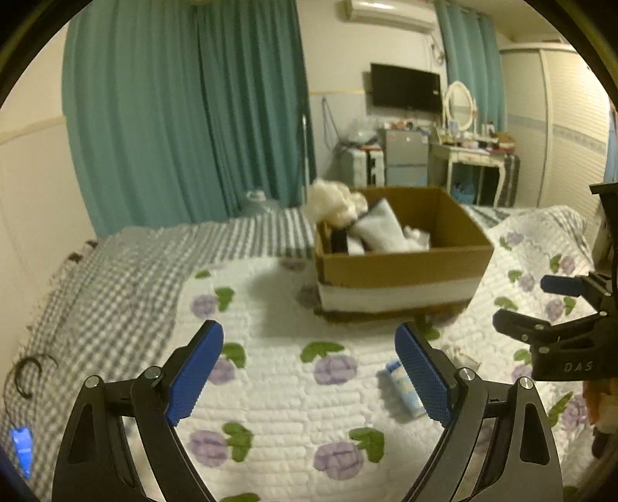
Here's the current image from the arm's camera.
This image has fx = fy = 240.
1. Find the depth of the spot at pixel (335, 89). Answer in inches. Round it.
66 inches
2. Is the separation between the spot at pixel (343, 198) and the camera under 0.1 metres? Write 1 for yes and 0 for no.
0
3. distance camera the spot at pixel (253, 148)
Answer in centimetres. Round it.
195 centimetres
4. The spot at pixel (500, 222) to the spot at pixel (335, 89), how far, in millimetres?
1864 millimetres
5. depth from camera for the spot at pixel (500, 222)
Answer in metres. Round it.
0.43 metres
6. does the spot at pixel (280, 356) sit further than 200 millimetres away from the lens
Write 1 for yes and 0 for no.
1
